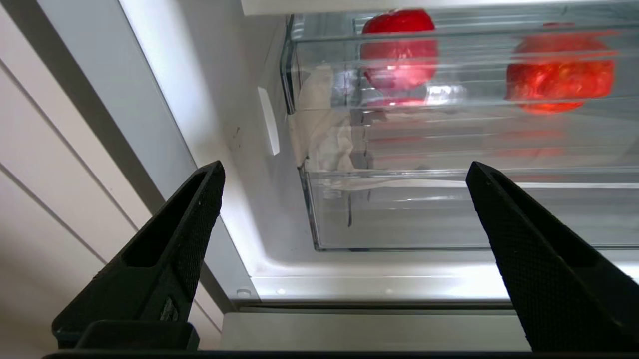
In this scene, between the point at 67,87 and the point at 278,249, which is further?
the point at 278,249

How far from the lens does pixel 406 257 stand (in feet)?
0.76

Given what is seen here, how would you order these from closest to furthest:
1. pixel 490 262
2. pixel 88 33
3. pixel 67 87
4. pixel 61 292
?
1. pixel 88 33
2. pixel 67 87
3. pixel 490 262
4. pixel 61 292

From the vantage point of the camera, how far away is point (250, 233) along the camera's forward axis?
0.707 ft

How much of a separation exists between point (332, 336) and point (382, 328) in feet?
0.13

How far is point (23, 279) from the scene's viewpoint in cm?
30.5

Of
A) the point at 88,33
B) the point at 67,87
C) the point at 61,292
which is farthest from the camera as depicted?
the point at 61,292

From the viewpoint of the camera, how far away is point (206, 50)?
0.13m

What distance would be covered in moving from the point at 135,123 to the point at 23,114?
2.96 inches

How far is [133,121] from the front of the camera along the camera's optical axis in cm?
14.1

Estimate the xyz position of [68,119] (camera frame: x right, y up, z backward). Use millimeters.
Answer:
(-134, 32, -171)

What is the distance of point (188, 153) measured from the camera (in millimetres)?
156

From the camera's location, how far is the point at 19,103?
16.0 centimetres

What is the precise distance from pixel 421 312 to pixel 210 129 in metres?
0.21

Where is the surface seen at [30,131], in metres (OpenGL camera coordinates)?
(-0.156, 0.026, -0.173)

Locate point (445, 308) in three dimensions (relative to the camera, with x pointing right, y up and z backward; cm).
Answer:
(9.8, -10.2, -25.6)

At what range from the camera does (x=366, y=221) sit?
9.58 inches

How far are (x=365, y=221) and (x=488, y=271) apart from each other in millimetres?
92

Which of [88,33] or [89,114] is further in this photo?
[89,114]

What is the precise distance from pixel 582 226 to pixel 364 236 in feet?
0.53

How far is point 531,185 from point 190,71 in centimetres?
25.1

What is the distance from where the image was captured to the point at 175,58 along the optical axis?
0.409ft
